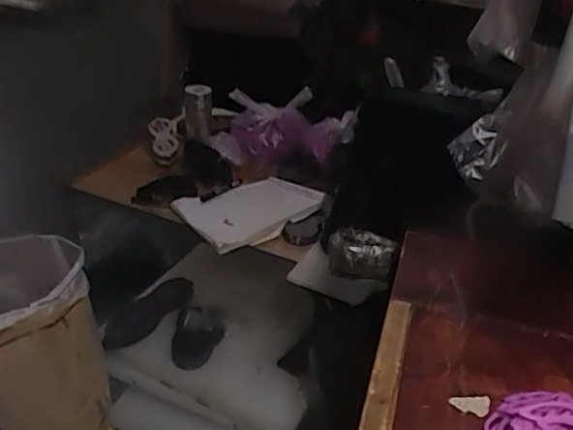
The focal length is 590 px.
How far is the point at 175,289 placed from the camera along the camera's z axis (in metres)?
1.70

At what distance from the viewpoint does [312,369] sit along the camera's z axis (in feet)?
4.49

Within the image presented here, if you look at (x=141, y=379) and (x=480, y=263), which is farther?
(x=141, y=379)

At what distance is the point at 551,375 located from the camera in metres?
0.70

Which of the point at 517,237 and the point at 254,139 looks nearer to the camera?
the point at 517,237

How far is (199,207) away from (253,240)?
0.18m

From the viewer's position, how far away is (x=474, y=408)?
660 millimetres

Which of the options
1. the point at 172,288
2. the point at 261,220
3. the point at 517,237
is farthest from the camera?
the point at 172,288

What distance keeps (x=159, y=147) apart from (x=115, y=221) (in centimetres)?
60.0

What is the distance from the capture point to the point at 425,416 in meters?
0.64

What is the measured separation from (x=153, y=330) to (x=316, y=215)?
57.9 cm

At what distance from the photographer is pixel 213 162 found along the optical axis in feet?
5.03

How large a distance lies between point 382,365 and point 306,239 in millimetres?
627

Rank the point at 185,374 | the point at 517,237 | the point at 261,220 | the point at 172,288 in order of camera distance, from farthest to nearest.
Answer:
1. the point at 172,288
2. the point at 185,374
3. the point at 261,220
4. the point at 517,237

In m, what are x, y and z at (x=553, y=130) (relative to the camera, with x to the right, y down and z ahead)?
(0.365, -0.116, 0.811)

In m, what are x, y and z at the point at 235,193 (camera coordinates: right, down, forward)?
(-0.123, -0.053, 1.437)

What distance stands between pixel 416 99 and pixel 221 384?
853mm

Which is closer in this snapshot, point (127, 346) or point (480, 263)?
point (480, 263)

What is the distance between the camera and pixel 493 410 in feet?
2.13

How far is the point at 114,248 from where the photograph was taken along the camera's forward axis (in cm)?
206.8

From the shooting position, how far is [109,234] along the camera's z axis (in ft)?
6.82

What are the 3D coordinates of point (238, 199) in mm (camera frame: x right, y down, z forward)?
(-114, -36, 1411)

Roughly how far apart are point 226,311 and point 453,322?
0.99m
